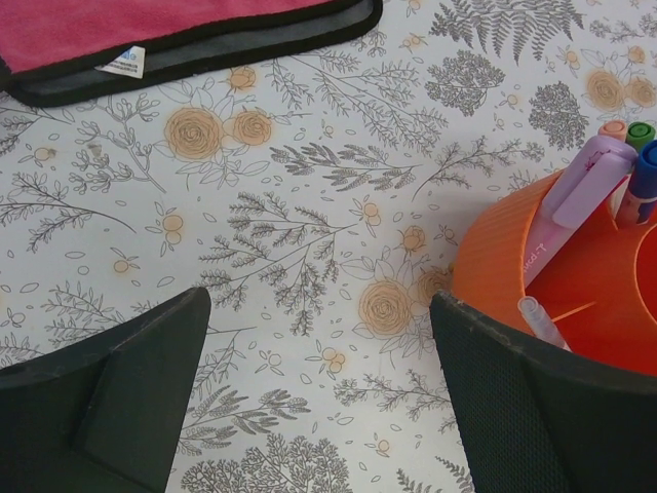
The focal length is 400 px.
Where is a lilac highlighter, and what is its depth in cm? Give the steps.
Pixel: (606, 159)
Edge pixels: (548, 191), (583, 221)
Apparent size = √((583 − 548)² + (221 − 191)²) = 46 px
True size ≈ 2.3 cm
Depth = focal length × true size / apparent size = 400 × 2.3 / 46 = 20.0 cm
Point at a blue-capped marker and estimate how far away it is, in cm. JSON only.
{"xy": [640, 199], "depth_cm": 19.8}
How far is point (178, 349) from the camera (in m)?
0.12
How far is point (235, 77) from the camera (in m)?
0.29
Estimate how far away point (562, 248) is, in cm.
23.4
